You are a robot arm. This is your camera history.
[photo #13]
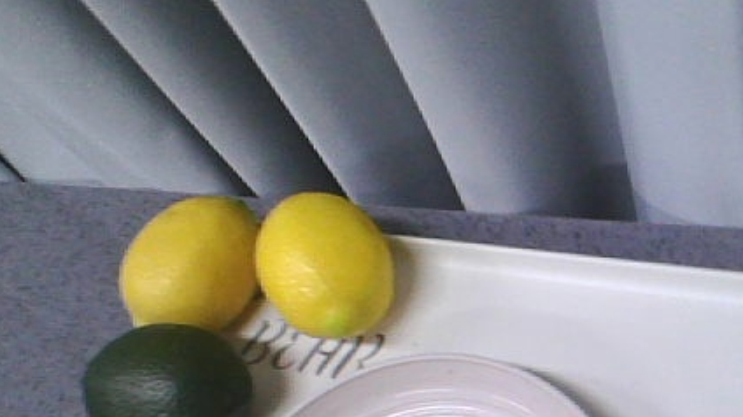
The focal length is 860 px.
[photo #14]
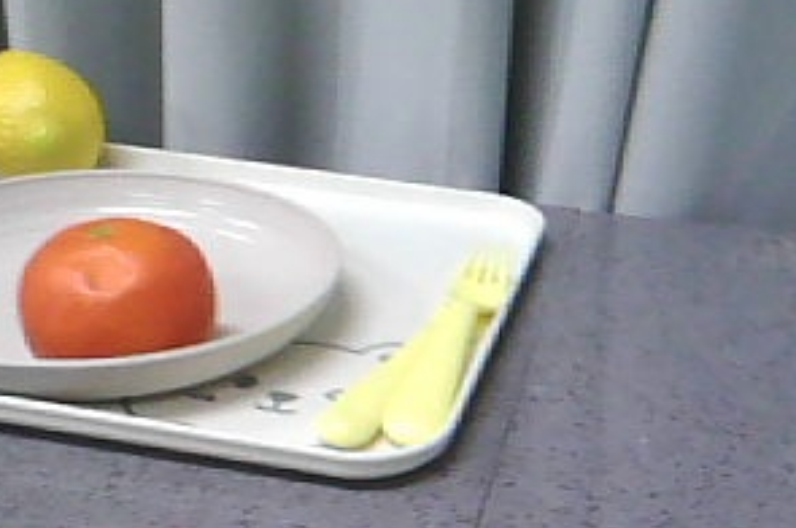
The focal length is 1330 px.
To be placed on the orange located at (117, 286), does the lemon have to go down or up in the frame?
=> down
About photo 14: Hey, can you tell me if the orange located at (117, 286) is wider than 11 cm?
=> no
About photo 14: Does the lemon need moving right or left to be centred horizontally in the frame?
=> right
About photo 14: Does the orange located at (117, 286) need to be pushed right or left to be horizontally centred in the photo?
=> right
